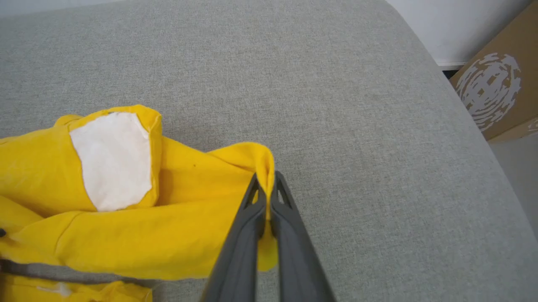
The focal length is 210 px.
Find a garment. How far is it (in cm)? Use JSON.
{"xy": [152, 236], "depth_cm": 10.9}
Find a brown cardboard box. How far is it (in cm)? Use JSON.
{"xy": [496, 81], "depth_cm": 52.8}
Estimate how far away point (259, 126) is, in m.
0.193
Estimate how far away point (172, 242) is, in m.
0.106
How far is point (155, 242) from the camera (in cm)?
10.7
